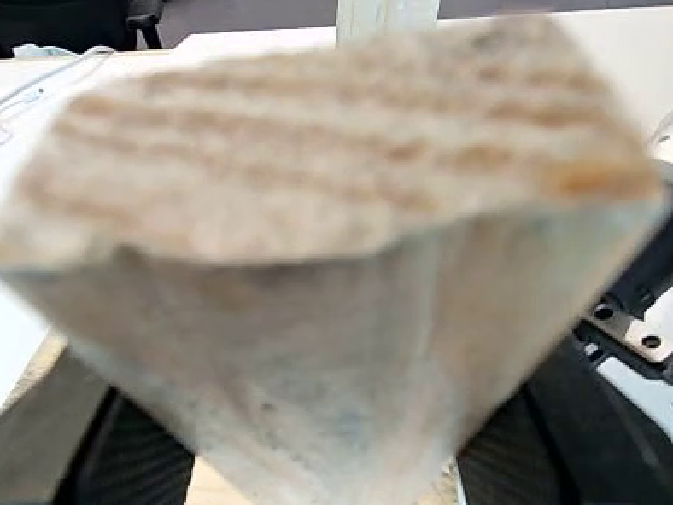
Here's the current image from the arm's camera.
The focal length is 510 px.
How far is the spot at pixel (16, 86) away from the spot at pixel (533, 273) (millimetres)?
820 millimetres
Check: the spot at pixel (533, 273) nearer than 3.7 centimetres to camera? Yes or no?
no
